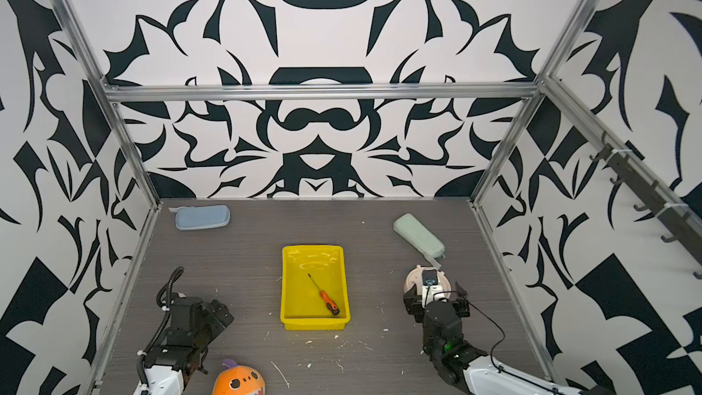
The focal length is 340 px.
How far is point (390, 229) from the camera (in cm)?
114.8
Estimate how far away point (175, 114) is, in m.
1.03
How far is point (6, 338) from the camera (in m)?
0.65
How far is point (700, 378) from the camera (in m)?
0.57
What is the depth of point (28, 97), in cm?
71.1
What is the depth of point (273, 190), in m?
1.25
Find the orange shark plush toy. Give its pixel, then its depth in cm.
(238, 392), 74.1 cm
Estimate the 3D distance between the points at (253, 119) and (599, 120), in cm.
87.0
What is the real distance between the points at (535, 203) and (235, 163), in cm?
92.9
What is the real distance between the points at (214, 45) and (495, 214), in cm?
103.5
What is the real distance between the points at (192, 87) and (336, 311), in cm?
74.2
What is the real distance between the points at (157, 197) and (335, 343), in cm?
84.5
